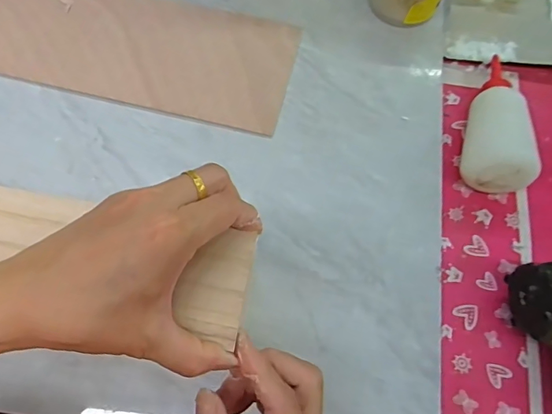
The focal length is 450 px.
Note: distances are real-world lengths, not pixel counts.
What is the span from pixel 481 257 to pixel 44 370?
0.40 meters

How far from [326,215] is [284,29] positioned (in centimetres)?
21.9

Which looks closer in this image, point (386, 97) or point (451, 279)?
point (451, 279)

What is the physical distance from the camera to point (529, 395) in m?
0.39

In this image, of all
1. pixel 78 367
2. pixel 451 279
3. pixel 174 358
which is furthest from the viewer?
pixel 451 279

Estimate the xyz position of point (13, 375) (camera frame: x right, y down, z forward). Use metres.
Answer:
(-0.217, 0.139, 0.365)

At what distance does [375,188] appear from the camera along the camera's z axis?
43.9 centimetres

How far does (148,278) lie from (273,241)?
20.6 centimetres

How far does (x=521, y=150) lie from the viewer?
41.5 centimetres

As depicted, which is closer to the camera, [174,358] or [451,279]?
[174,358]

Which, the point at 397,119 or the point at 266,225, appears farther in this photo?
the point at 397,119

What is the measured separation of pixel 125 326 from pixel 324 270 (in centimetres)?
22.3

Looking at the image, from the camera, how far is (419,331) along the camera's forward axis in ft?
1.29

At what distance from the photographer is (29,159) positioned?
0.44 meters

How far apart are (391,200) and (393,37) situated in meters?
0.19

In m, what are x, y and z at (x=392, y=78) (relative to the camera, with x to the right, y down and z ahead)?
(0.123, -0.136, 0.482)

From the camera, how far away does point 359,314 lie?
0.40 metres

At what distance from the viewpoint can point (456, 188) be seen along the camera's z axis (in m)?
0.46

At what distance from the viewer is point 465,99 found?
0.49 m

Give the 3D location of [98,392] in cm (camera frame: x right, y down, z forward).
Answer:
(-14.8, 15.5, 37.1)

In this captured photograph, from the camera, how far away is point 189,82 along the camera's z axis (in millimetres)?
467

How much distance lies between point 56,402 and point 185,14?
412 mm

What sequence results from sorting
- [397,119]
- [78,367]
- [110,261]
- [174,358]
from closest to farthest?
[110,261]
[174,358]
[78,367]
[397,119]
